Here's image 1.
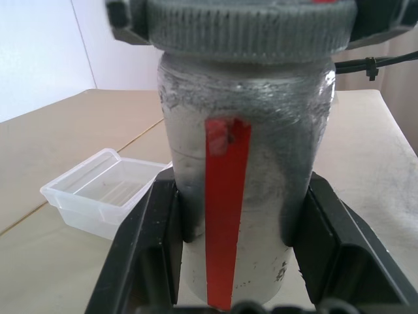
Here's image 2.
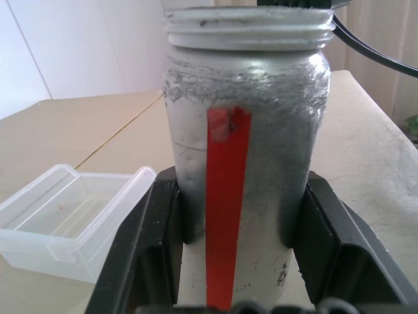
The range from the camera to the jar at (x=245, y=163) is 6.1 cm.
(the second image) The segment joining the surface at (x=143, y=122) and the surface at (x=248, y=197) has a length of 41.7 cm.
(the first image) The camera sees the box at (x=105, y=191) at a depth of 28.1 cm.
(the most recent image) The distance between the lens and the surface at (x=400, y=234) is 17.3 cm.
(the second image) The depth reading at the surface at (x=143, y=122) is 45.5 cm.
